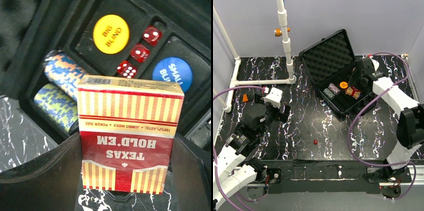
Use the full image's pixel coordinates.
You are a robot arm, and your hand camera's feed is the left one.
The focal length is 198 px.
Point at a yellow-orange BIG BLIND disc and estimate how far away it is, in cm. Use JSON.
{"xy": [110, 34], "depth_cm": 25.7}
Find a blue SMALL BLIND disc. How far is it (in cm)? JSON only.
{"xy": [172, 73], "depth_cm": 24.3}
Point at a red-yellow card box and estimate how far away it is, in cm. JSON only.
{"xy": [128, 132], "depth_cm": 13.0}
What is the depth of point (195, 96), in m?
0.235
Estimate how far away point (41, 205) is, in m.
0.073
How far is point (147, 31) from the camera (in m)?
0.231
